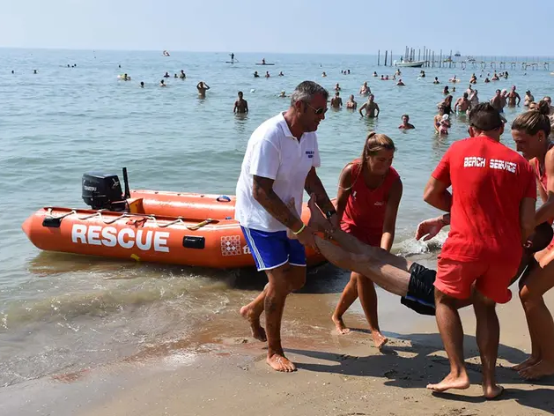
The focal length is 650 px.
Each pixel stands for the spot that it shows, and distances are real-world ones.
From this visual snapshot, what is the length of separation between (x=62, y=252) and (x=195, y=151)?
9229 mm

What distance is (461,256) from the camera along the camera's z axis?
315 centimetres

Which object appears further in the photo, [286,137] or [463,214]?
[286,137]

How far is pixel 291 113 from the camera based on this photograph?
151 inches

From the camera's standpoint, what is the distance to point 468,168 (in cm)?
311

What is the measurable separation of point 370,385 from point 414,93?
3507 centimetres

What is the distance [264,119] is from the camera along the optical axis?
956 inches

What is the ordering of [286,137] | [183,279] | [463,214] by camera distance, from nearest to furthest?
1. [463,214]
2. [286,137]
3. [183,279]

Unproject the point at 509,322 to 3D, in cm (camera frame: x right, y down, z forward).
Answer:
(176, 87, 488)

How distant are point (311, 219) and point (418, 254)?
3.79 meters

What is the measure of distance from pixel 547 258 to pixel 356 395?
4.36 ft

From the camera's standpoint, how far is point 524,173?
10.1 ft

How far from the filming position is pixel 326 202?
14.2 feet

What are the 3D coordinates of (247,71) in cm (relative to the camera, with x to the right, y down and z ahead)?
(-294, -1383, 6668)

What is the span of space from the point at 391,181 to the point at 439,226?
643mm

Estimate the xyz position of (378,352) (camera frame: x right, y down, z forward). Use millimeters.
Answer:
(688, 983, 4408)

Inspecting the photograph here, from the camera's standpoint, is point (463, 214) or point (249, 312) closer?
point (463, 214)

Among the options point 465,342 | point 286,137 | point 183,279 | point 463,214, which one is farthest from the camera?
point 183,279

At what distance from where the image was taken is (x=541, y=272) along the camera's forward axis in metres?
3.61

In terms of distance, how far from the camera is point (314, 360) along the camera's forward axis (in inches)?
170

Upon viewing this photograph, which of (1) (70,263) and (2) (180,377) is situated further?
(1) (70,263)

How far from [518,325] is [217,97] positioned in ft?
99.2

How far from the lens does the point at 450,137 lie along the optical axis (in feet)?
64.3
